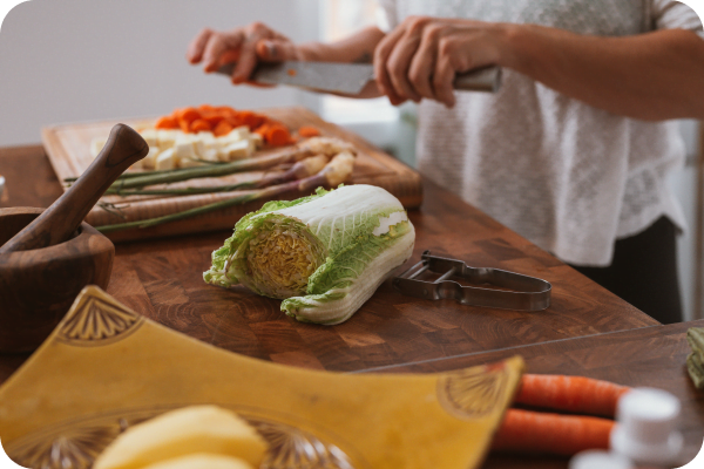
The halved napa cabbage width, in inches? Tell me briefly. The halved napa cabbage: about 3.9 inches.
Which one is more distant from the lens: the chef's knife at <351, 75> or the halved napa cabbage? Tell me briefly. That's the chef's knife.
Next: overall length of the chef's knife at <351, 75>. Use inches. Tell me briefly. Around 12.2 inches long.
